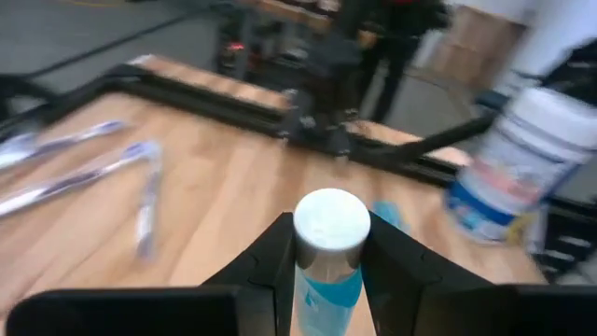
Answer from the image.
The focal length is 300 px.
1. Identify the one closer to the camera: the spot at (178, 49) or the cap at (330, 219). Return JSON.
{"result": "cap at (330, 219)"}
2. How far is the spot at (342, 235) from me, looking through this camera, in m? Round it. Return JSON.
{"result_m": 0.08}
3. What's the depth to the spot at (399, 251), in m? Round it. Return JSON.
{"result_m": 0.07}
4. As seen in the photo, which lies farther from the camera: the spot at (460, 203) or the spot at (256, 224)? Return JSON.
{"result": "spot at (460, 203)"}
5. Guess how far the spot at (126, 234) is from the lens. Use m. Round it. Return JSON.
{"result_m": 0.31}
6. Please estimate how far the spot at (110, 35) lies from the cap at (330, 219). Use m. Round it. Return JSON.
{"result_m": 3.53}
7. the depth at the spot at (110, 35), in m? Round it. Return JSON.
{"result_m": 2.83}
